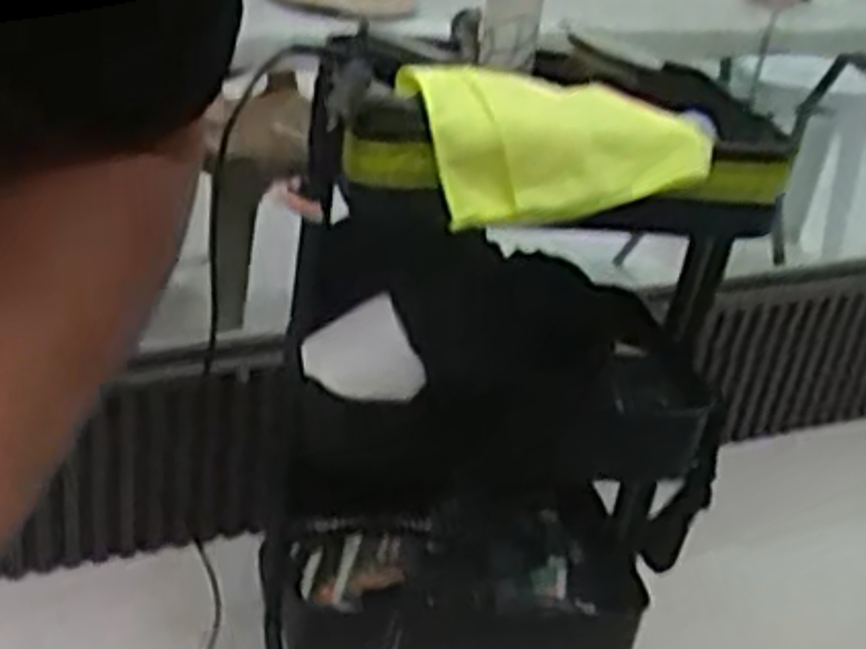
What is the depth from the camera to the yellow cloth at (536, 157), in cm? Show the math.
Edges: (432, 146), (714, 146)
Actual size across the line of sight ≈ 25.2 cm
Apparent size = 714 − 432 = 282 px
Focal length ≈ 1200 px
Distance = focal length × actual size / apparent size = 1200 × 25.2 / 282 = 107.2 cm
